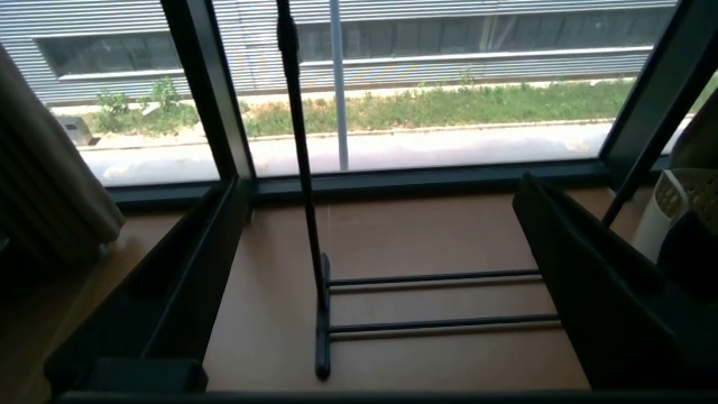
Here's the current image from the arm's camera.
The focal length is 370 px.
depth of the surface at (158, 158)
139 cm
How far back from the lens is the surface at (592, 98)?
134 cm
what is distance of the surface at (255, 80) to the camera
121 cm
Determine whether the surface at (624, 31) is located at a distance greater than 200 cm from the camera.
no
Please tell me the depth of the surface at (610, 89) as seen from the camera.
131 cm
Distance from the surface at (592, 98) to the surface at (255, 80)?
121 cm
How far would I have to move to get from the surface at (158, 158) to the surface at (610, 89) in a straight line?
169 cm
I want to know how far the surface at (368, 103) is from the camera.
132 cm
